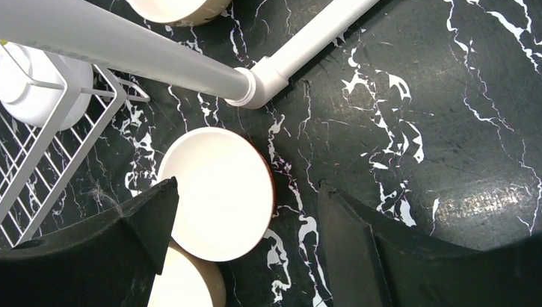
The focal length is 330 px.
lens-to-orange-edged bowl at [217, 195] distance (centimeters):
31.6
measured depth of the point at [271, 71] (centimeters):
28.5
greater camera distance (the point at [235, 84], the point at [122, 265]):
point at [235, 84]
the point at [213, 282] depth (from camera) (centimeters):
29.8
